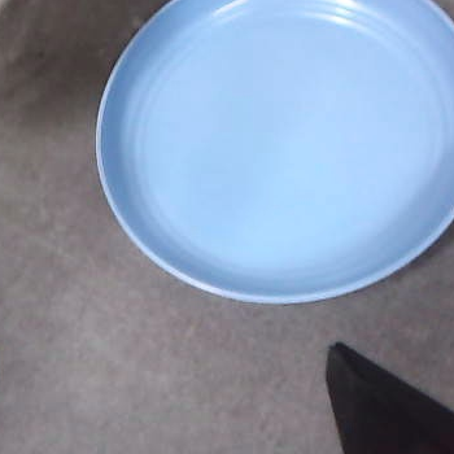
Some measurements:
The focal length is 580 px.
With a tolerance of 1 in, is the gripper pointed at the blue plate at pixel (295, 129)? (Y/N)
N

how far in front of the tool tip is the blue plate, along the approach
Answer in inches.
8.5 in

